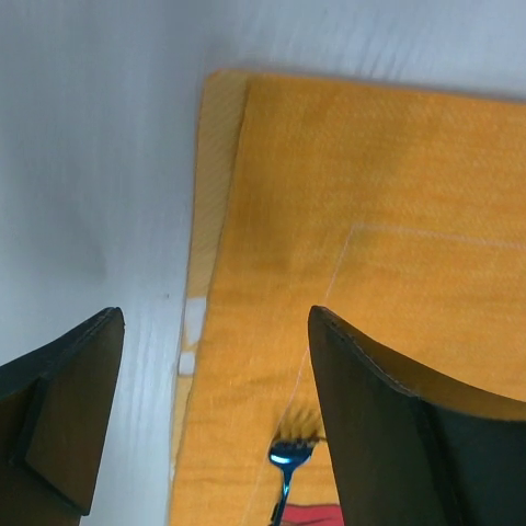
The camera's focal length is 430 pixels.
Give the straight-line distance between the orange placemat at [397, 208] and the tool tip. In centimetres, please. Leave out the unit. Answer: 7.4
